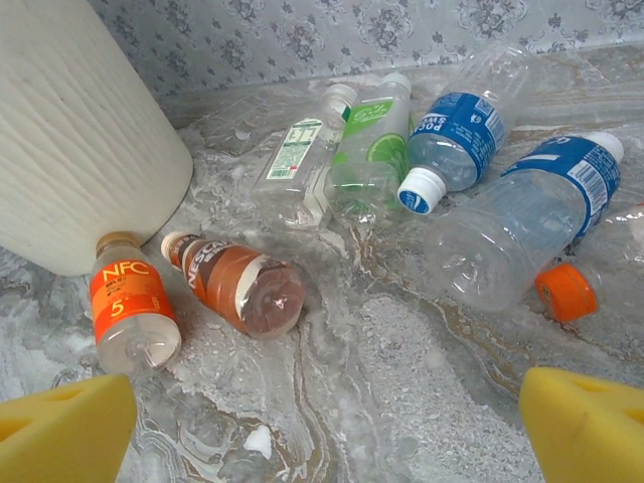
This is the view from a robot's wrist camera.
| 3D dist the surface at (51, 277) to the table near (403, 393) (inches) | 17 |
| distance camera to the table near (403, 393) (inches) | 10 |
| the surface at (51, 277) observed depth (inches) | 18 |
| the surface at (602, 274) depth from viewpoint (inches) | 10 |
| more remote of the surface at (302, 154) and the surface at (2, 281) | surface at (2, 281) |
